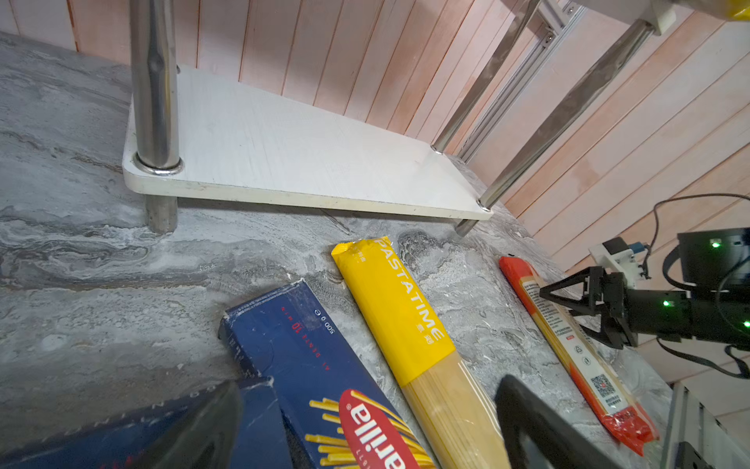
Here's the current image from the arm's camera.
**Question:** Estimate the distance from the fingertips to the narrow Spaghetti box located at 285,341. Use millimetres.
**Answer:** 111

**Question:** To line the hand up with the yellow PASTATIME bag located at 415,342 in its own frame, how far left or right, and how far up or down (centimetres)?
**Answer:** right: 4.9; down: 10.8

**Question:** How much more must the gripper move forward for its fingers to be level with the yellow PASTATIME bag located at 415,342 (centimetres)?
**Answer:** 12.5

